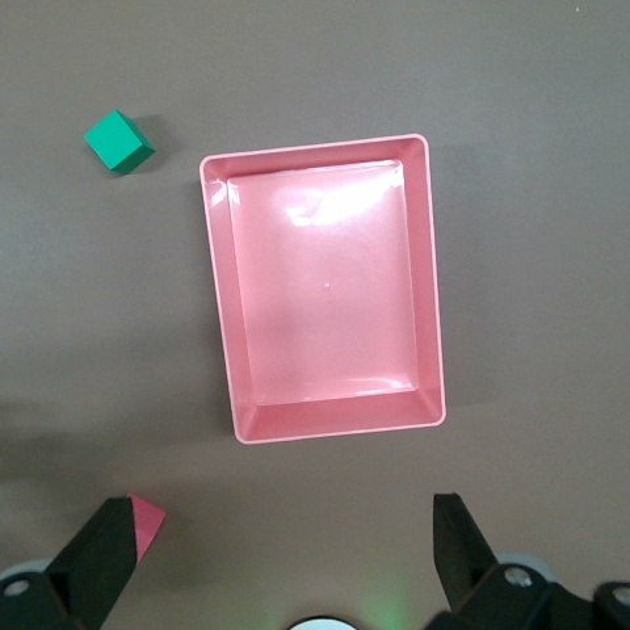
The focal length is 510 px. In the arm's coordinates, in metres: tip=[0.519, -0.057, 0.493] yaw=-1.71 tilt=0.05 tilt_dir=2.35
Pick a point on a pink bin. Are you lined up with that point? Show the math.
Pink bin: at (432, 281)
Spot straight below the gripper: (316, 304)
Error right in the image ≈ 0.130 m
Error up in the image ≈ 0.035 m
Image right, in the arm's axes = (cos(yaw), sin(yaw)) = (cos(-1.71), sin(-1.71)) = (-0.139, -0.990)
Image up, in the arm's axes = (-sin(yaw), cos(yaw)) = (0.990, -0.139)
Move = error right * image right + error up * image up = 0.130 * (-0.139, -0.990) + 0.035 * (0.990, -0.139) = (0.017, -0.134) m
Goal = tip + move = (0.519, -0.057) + (0.017, -0.134) = (0.536, -0.191) m
Length of the move = sqrt(0.017^2 + (-0.134)^2) = 0.135 m
Lined up (within 0.02 m)? 0.135 >= 0.02, so no
